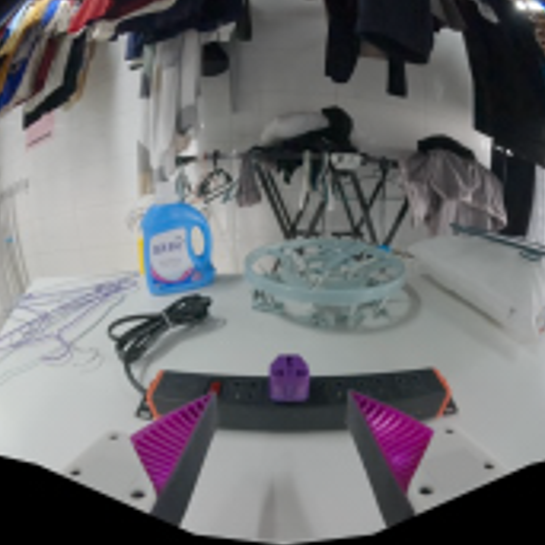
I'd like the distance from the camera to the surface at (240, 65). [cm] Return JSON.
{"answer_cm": 127.6}
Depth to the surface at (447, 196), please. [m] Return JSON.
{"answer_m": 0.958}
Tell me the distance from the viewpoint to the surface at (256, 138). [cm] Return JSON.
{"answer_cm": 148.4}
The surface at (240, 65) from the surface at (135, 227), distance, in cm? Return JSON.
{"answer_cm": 109.9}
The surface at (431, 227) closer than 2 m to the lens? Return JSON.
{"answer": true}
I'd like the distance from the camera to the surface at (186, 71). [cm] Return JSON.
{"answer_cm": 81.4}
